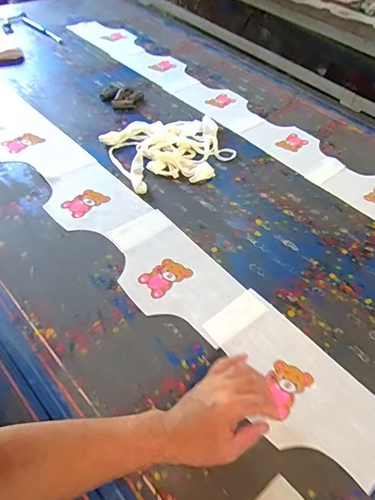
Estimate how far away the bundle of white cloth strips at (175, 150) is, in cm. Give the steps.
Endpoints: (122, 173), (233, 149)
Real span ≈ 28.2 cm
Apparent span = √((233 − 122)² + (173 − 149)²) = 114 px
Focal length ≈ 410 px
Distance = focal length × real span / apparent span = 410 × 28.2 / 114 = 101.4 cm
